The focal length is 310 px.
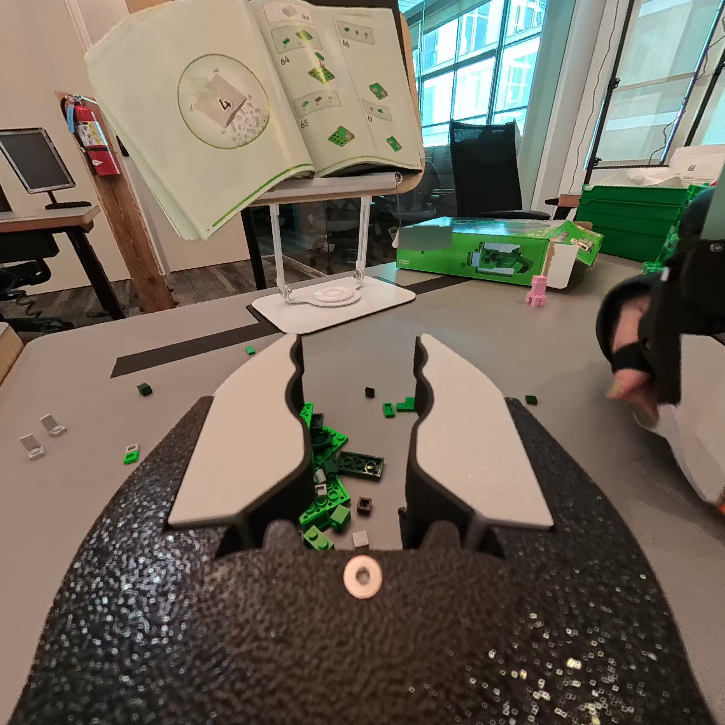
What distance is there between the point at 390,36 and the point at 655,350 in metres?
0.51

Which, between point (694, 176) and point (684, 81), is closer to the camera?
point (694, 176)

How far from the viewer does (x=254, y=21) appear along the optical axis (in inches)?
12.44

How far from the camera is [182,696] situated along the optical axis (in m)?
0.04

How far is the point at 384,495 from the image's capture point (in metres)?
0.20

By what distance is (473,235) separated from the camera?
0.53m

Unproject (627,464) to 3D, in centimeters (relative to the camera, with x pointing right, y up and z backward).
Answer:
(17.8, -6.8, -21.3)

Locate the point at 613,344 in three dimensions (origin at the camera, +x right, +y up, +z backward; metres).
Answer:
(0.198, 0.015, -0.248)

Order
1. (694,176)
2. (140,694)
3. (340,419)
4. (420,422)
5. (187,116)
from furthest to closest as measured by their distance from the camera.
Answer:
1. (694,176)
2. (187,116)
3. (340,419)
4. (420,422)
5. (140,694)

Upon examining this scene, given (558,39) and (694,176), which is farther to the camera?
(558,39)

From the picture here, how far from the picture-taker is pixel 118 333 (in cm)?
42.4

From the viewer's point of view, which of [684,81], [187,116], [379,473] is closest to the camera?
[379,473]

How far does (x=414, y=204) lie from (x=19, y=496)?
3945 millimetres

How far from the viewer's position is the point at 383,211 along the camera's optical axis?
3.54 meters

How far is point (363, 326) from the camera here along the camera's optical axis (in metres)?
0.41

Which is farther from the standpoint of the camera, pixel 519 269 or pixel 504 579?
pixel 519 269

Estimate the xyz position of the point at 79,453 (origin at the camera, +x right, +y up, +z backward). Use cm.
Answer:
(-21.6, -6.9, -23.8)

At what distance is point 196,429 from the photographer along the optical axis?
8.0 centimetres

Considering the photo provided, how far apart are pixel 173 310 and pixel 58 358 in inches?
6.20

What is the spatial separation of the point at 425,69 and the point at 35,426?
21.304 feet

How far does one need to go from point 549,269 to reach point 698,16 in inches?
175.07

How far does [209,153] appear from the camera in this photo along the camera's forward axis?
0.30m

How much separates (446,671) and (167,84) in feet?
1.44
